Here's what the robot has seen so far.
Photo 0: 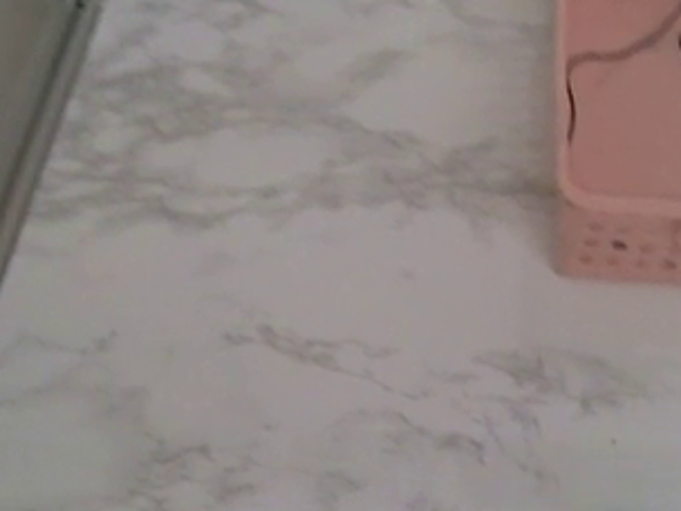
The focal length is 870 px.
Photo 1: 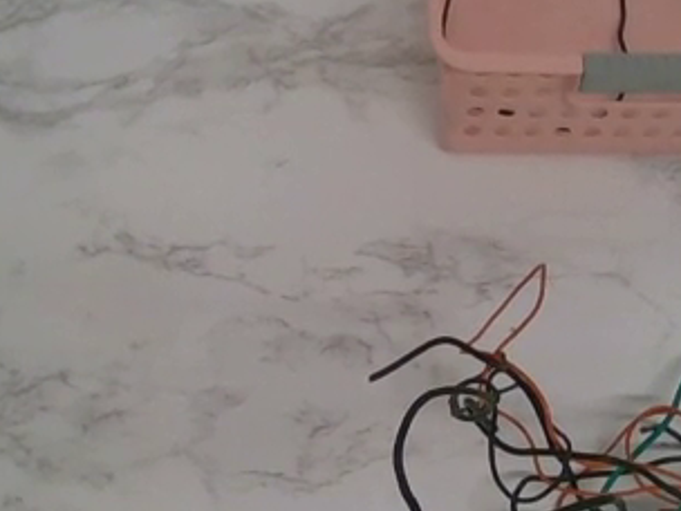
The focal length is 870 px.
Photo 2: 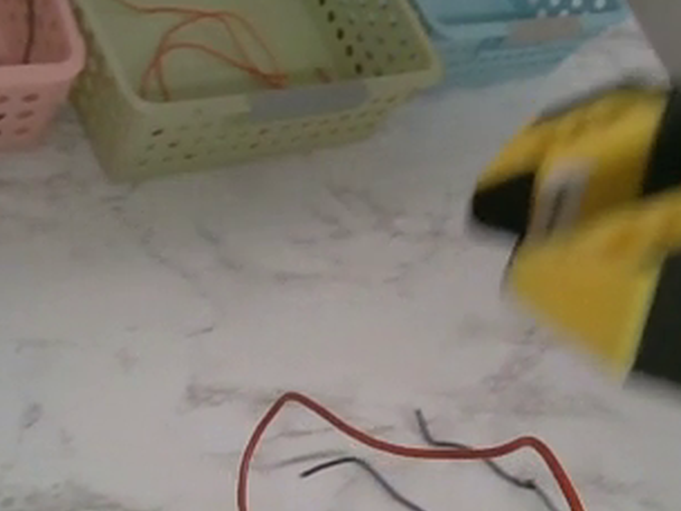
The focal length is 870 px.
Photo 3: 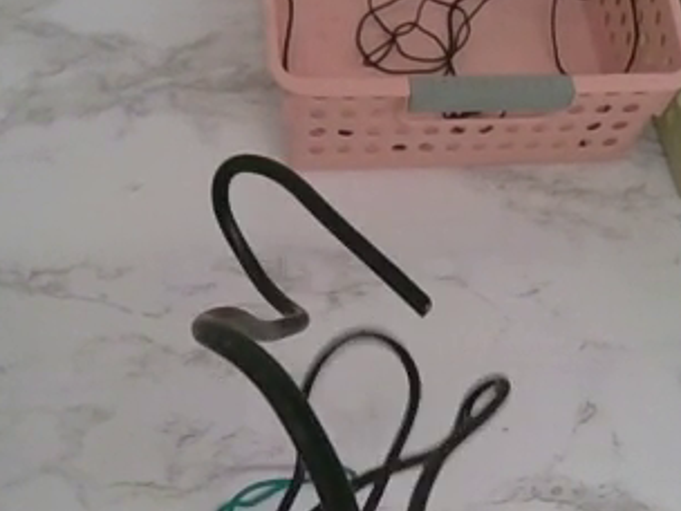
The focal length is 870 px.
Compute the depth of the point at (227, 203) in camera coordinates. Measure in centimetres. 47.6cm
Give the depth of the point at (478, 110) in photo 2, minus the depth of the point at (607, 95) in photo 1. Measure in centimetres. 27.8cm
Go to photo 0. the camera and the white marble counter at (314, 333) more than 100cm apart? No
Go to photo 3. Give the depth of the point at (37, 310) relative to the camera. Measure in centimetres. 44.1cm
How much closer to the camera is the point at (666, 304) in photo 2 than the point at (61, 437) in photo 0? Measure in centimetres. 25.2cm
